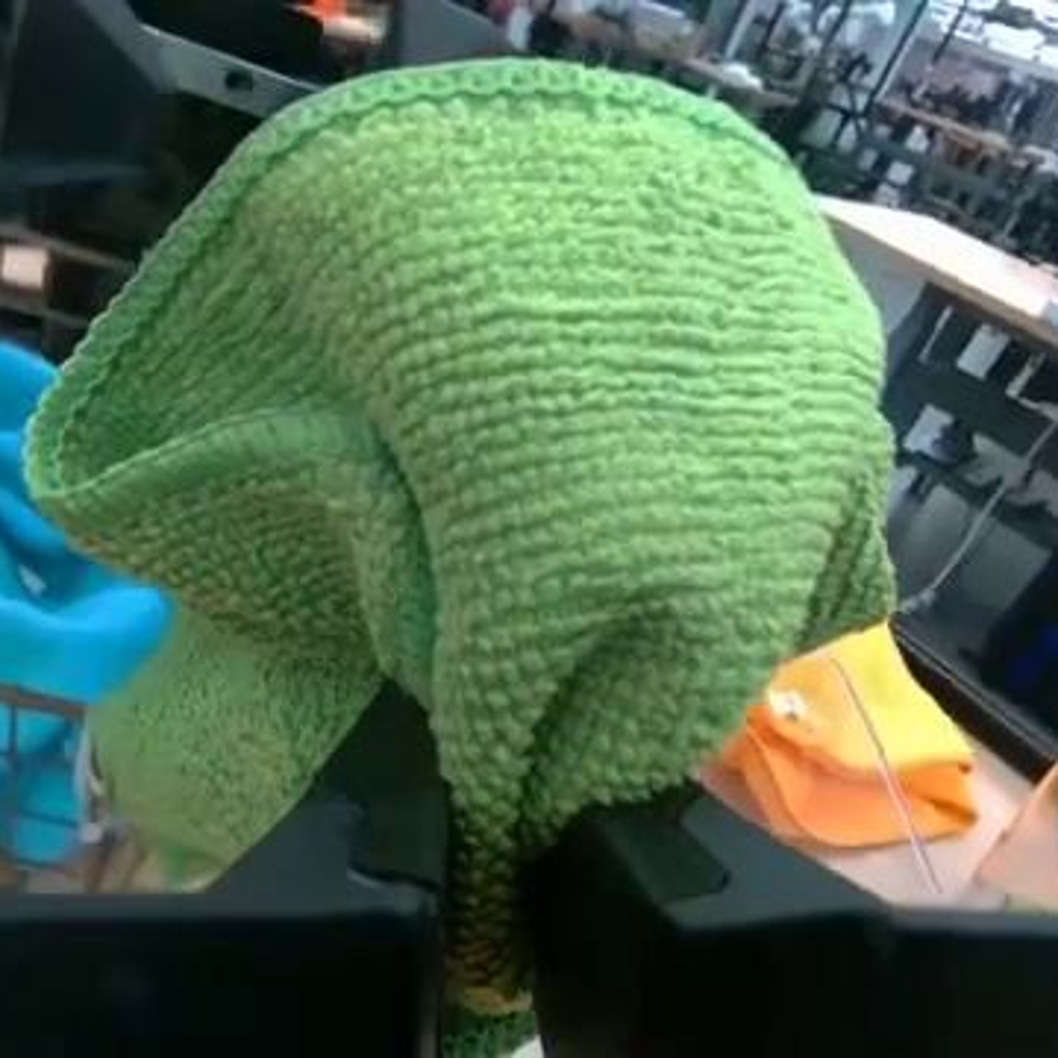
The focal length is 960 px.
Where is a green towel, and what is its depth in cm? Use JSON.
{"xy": [456, 415], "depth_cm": 8.2}
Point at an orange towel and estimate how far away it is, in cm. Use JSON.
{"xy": [800, 753], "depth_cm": 46.2}
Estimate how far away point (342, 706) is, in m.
0.11
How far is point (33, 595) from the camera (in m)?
0.40
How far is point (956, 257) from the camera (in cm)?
207.8
